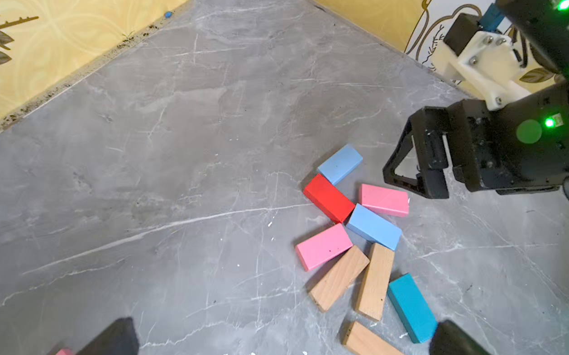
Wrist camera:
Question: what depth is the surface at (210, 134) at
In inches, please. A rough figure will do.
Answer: 16 in

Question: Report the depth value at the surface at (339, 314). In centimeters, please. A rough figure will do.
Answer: 33 cm

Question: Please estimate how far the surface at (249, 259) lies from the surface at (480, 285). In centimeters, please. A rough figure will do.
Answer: 27 cm

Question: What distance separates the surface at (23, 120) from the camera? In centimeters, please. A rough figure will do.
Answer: 39 cm

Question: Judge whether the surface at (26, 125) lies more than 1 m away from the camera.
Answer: no

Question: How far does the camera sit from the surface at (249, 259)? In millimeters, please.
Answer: 346 mm

